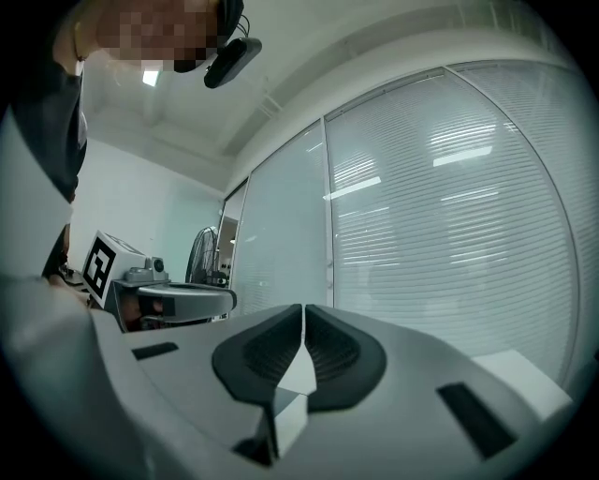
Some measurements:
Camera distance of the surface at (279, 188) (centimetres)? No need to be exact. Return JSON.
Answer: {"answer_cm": 111}
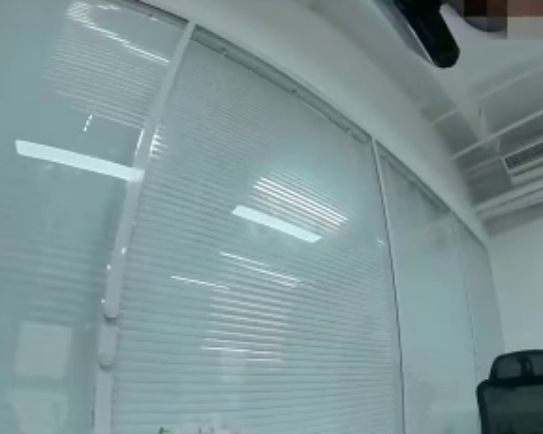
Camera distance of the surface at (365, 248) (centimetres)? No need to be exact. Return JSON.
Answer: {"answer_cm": 116}
